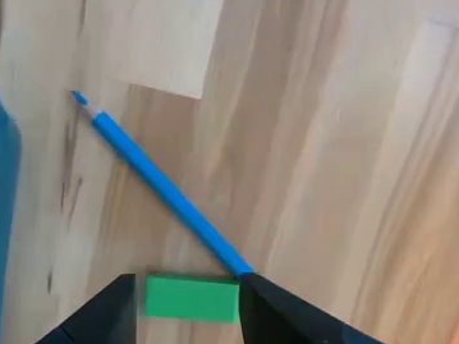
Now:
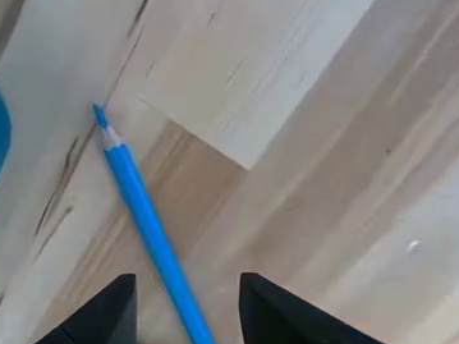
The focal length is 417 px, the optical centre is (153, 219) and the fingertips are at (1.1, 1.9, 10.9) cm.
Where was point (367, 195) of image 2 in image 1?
[289, 87]
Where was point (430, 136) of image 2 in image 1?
[312, 28]
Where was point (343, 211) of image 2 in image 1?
[278, 106]
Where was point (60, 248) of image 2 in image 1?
[84, 215]
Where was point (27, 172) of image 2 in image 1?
[39, 162]
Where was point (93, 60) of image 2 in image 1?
[61, 60]
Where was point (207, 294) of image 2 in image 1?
[210, 206]
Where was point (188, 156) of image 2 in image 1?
[154, 105]
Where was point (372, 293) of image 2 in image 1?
[328, 159]
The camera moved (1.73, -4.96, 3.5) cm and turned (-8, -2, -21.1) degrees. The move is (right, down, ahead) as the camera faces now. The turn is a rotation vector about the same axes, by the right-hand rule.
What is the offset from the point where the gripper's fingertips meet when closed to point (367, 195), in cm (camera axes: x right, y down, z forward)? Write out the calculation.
Match in image 1: (289, 87)
Lens distortion: small
Corrected for the turn = (289, 87) rotated by (8, 2, 21.1) degrees = (364, 84)
Shift in y = 84 - 195 = -111 px
Pixels from centre = 84 - 219 = -135 px
Depth = (focal length · move down - pixels from centre · move ahead) / shift = (417 · (-4.96) - (-135) · 3.5) / (-111) = (-2068.32 - (-472.5)) / (-111) = -1595.82 / (-111) = 14.4 cm
Right of the camera = (x - centre x) · depth / focal length = (367 - 153) · 14.4 / 417 = 7.4 cm
Down from the camera = (y - centre y) · depth / focal length = (195 - 219) · 14.4 / 417 = -0.8 cm
From the fingertips = (right, down, depth) - fingertips = (7.4, -0.8, 14.4) - (1.1, 1.9, 10.9) = (6.3, -2.7, 3.5) cm
Between the fingers? no
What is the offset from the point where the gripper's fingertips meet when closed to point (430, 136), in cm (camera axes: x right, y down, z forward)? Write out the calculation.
Match in image 1: (312, 28)
Lens distortion: small
Corrected for the turn = (312, 28) rotated by (8, 2, 21.1) degrees = (415, 31)
Shift in y = 31 - 136 = -105 px
Pixels from centre = 31 - 219 = -188 px
Depth = (focal length · move down - pixels from centre · move ahead) / shift = (417 · (-4.96) - (-188) · 3.5) / (-105) = (-2068.32 - (-658)) / (-105) = -1410.32 / (-105) = 13.4 cm
Right of the camera = (x - centre x) · depth / focal length = (430 - 153) · 13.4 / 417 = 8.9 cm
Down from the camera = (y - centre y) · depth / focal length = (136 - 219) · 13.4 / 417 = -2.7 cm
From the fingertips = (right, down, depth) - fingertips = (8.9, -2.7, 13.4) - (1.1, 1.9, 10.9) = (7.8, -4.6, 2.5) cm
Between the fingers? no
